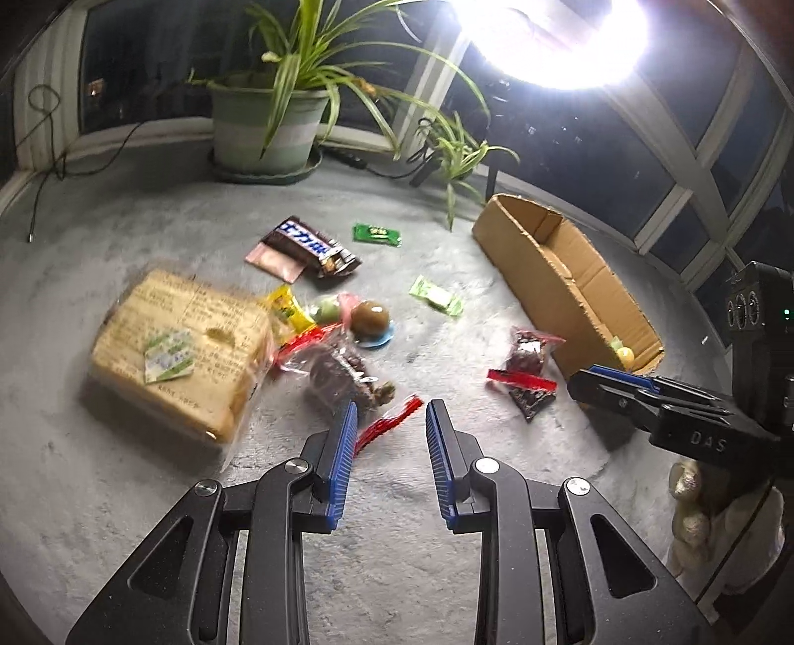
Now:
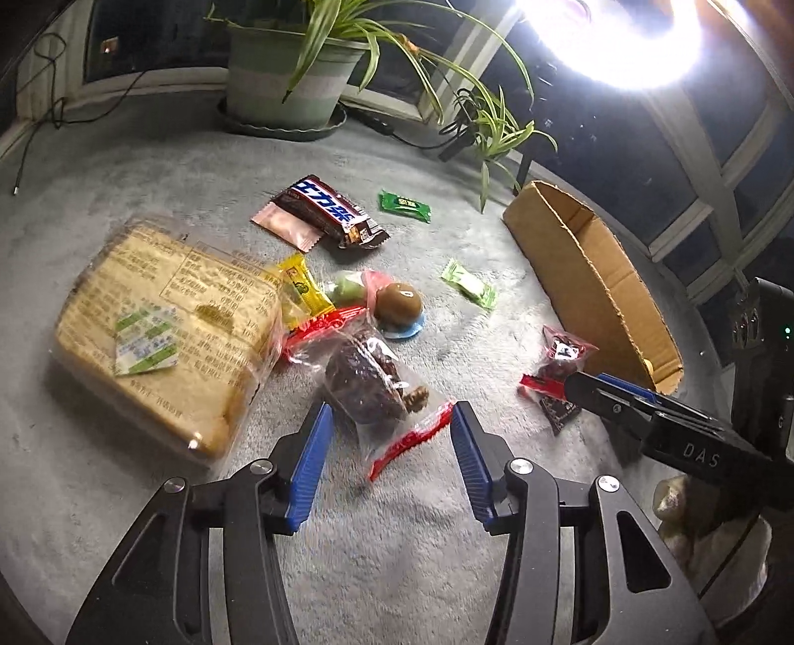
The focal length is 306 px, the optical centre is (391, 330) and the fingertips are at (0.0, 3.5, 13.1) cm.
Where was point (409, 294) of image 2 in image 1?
[379, 310]
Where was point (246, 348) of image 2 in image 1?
[245, 355]
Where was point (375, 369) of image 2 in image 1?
[346, 368]
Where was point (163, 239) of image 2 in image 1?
[175, 280]
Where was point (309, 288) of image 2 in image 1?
[295, 311]
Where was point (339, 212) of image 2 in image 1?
[316, 247]
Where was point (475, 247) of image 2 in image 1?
[442, 263]
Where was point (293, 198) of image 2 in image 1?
[277, 238]
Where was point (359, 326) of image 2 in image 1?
[335, 337]
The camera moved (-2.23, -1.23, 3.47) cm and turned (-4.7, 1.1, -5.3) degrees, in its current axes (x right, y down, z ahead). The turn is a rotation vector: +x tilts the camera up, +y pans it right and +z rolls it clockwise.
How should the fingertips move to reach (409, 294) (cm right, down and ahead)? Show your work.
Same point in image 1: (379, 310)
Lens distortion: small
Corrected for the turn = (379, 310) rotated by (4.7, -1.1, 5.3) degrees = (376, 283)
Parallax in x = 376 - 409 = -33 px
Pixels from centre = 376 - 391 = -15 px
Depth = (focal length · move right - pixels from centre · move ahead) / parallax = (306 · (-2.23) - (-15) · 3.47) / (-33) = (-682.38 - (-52.05)) / (-33) = -630.33 / (-33) = 19.1 cm
Right of the camera = (x - centre x) · depth / focal length = (409 - 391) · 19.1 / 306 = 1.1 cm
Down from the camera = (y - centre y) · depth / focal length = (294 - 330) · 19.1 / 306 = -2.2 cm
Offset = (right, down, depth) - fingertips = (1.1, -2.2, 19.1) - (0.0, 3.5, 13.1) = (1.1, -5.7, 6.0) cm
Between the fingers? no
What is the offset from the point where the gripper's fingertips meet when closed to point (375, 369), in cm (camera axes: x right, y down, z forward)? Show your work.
Same point in image 1: (346, 368)
Lens distortion: small
Corrected for the turn = (346, 368) rotated by (4.7, -1.1, 5.3) degrees = (338, 338)
Parallax in x = 338 - 375 = -37 px
Pixels from centre = 338 - 391 = -53 px
Depth = (focal length · move right - pixels from centre · move ahead) / parallax = (306 · (-2.23) - (-53) · 3.47) / (-37) = (-682.38 - (-183.91)) / (-37) = -498.47 / (-37) = 13.5 cm
Right of the camera = (x - centre x) · depth / focal length = (375 - 391) · 13.5 / 306 = -0.7 cm
Down from the camera = (y - centre y) · depth / focal length = (369 - 330) · 13.5 / 306 = 1.7 cm
Offset = (right, down, depth) - fingertips = (-0.7, 1.7, 13.5) - (0.0, 3.5, 13.1) = (-0.7, -1.8, 0.4) cm
Between the fingers? maybe
